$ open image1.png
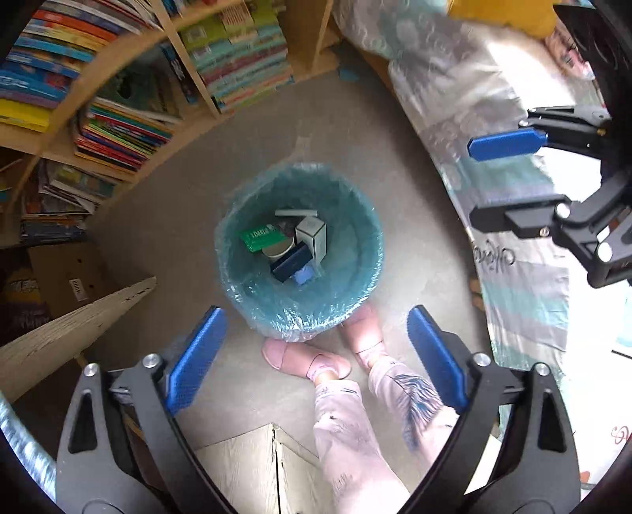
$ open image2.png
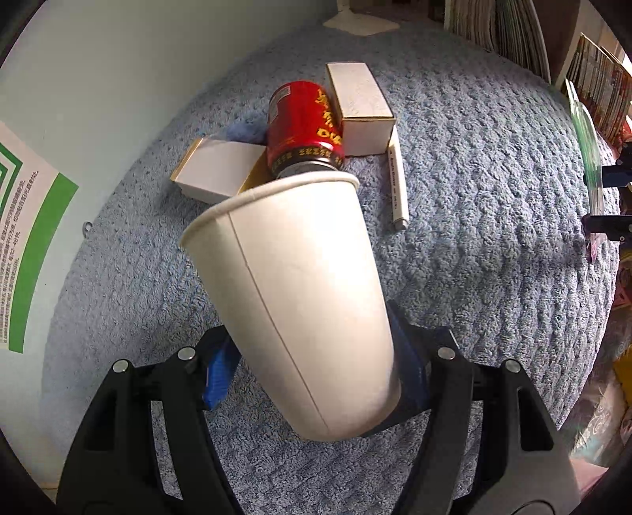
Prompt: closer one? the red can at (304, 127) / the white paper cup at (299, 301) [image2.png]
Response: The white paper cup.

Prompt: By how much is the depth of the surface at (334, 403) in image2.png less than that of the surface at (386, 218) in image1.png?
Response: 0.500 metres.

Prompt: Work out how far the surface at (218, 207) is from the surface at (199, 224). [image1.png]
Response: Around 0.060 metres.

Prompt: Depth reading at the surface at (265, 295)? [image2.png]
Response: Around 0.067 metres.

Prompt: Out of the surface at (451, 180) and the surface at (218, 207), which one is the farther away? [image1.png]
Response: The surface at (218, 207).

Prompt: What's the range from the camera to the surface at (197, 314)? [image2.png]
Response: Around 0.179 metres.

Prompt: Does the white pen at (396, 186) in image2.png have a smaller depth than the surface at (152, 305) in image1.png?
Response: Yep.

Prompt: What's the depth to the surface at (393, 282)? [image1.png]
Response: Around 0.575 metres.

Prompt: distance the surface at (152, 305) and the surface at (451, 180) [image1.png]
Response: Around 0.743 metres.

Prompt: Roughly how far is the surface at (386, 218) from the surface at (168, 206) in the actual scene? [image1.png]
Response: Around 0.533 metres.

